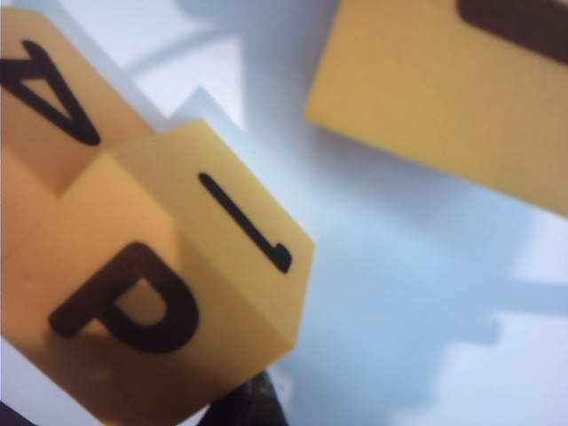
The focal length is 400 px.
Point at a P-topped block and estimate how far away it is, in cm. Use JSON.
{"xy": [154, 292], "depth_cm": 7.5}
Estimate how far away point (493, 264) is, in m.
0.12
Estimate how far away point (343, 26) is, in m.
0.06
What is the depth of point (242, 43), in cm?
11.0
